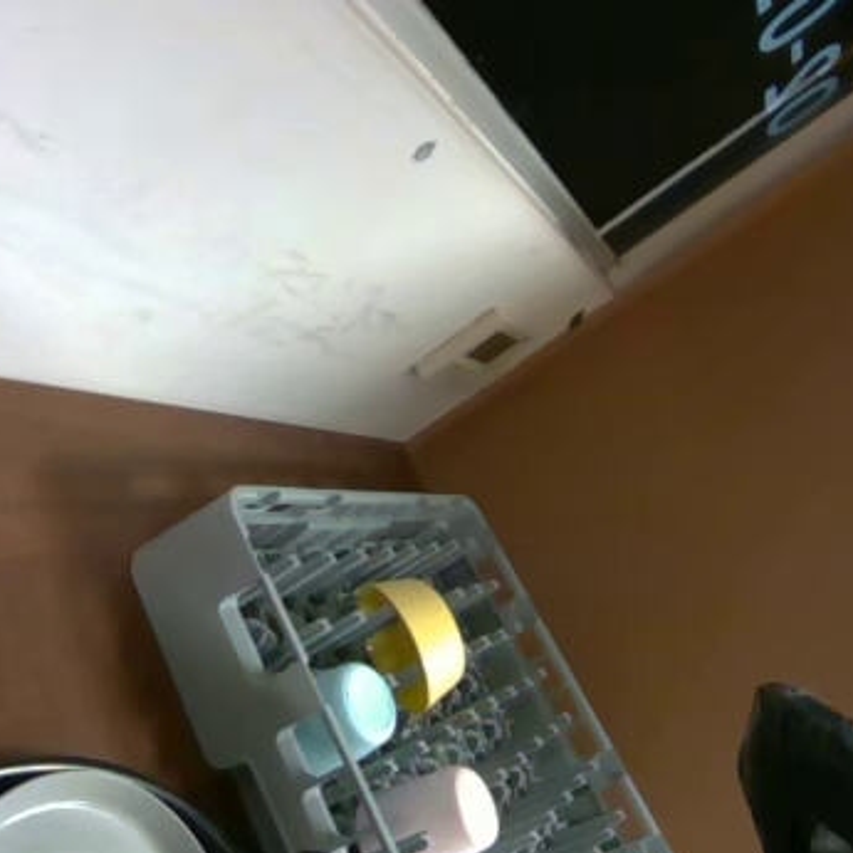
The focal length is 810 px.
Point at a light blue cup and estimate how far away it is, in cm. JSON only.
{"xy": [352, 688], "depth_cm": 54.3}
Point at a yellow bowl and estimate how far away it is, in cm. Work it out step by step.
Position in the image: (419, 644)
Edge pixels: (390, 581), (437, 698)
Size in pixels = √((437 − 390)² + (698 − 581)²) = 126 px
Physical size ≈ 10.3 cm
Distance = focal length × physical size / size in pixels = 810 × 10.3 / 126 = 66.2 cm
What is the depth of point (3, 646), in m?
0.477
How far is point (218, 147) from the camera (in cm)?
50.0
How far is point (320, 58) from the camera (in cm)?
47.5
